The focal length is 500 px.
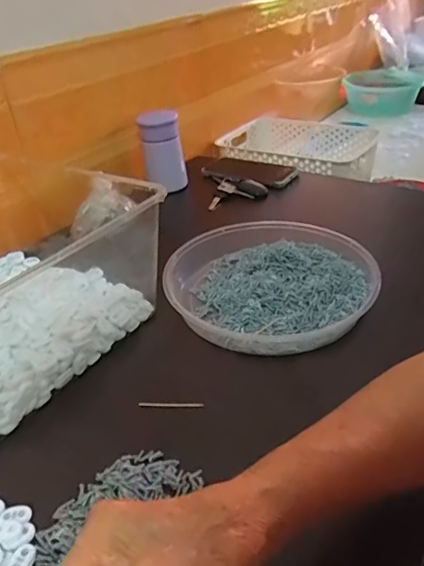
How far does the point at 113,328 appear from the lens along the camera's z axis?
20.15 inches

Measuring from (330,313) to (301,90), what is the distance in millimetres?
1274

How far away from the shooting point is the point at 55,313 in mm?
507

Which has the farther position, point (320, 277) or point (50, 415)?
point (320, 277)

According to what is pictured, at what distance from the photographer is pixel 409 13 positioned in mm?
1789

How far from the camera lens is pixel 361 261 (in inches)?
22.60

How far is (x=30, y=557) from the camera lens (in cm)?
33.8

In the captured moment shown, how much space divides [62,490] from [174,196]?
59.1 cm

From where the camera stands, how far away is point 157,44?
892mm

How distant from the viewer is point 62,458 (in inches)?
16.29

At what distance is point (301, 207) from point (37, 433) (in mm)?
538

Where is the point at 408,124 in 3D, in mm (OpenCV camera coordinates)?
(537, -433, 1348)

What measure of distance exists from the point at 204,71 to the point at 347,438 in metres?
0.914

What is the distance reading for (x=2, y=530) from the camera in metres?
0.348

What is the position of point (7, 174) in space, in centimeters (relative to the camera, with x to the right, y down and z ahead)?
(-27.7, -14.7, 67.3)

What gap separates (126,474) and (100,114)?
0.621 metres

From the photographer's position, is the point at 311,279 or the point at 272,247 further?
the point at 272,247

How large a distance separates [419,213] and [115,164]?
0.504m

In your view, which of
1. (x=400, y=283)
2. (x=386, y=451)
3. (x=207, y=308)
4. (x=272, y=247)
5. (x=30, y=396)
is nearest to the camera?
(x=386, y=451)

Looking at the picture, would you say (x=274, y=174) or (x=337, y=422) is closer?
(x=337, y=422)

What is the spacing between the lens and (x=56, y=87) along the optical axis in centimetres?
73.6

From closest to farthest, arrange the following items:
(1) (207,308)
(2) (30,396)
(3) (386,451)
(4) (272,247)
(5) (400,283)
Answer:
(3) (386,451)
(2) (30,396)
(1) (207,308)
(4) (272,247)
(5) (400,283)

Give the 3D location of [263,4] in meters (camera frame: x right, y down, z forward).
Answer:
(0.119, -0.644, 1.140)
